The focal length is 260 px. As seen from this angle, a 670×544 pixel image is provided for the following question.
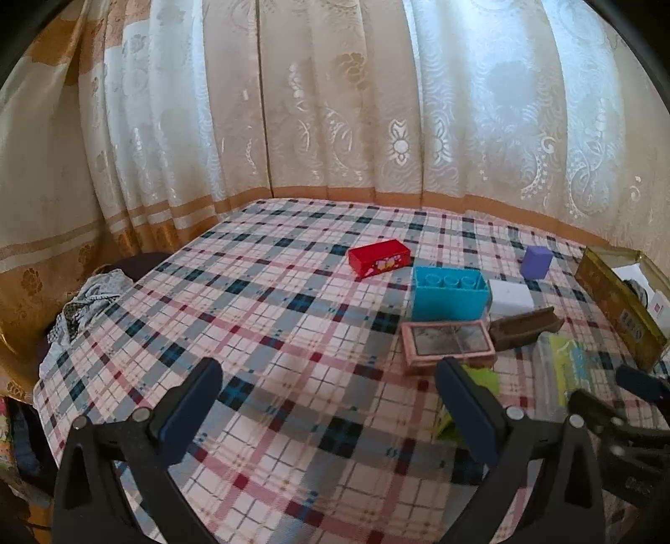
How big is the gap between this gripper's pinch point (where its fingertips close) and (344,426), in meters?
0.056

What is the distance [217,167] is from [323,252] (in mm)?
367

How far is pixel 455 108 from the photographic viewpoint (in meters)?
0.292

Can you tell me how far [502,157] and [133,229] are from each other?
43.34 inches

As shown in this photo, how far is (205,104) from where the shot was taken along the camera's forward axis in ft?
1.288

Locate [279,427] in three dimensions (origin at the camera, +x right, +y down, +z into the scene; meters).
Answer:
(-0.031, 0.091, 0.146)

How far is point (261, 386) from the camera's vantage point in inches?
6.79

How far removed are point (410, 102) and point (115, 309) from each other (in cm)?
53.0

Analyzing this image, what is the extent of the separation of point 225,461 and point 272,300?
16.1 centimetres

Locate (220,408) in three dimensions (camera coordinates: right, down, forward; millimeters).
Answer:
(-77, 87, 157)

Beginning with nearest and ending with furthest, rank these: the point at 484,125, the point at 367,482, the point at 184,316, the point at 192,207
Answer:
the point at 367,482, the point at 184,316, the point at 484,125, the point at 192,207

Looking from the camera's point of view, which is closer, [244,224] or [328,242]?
[328,242]

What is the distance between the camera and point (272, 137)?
44.3 centimetres

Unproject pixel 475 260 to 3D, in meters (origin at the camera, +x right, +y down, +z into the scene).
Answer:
(0.187, -0.033, 0.286)

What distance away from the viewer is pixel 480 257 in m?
0.292

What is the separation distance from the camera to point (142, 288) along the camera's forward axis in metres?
0.293

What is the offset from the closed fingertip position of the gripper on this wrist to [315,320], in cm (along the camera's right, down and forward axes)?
(-1.1, -0.5, 9.6)

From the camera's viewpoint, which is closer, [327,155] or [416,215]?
[416,215]

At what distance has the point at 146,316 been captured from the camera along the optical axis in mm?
243

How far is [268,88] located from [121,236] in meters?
0.807

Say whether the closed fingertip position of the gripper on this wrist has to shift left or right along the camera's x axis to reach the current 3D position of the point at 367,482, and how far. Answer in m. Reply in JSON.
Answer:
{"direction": "right", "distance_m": 0.023}

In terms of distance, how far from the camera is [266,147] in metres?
0.467

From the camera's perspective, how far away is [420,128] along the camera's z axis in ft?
1.117

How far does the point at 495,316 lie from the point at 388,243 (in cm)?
14.4

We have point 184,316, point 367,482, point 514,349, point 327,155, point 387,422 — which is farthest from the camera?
point 327,155

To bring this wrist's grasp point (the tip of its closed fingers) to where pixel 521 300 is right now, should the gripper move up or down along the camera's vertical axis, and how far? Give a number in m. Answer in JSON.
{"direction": "up", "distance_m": 0.021}

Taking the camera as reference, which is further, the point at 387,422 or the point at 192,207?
the point at 192,207
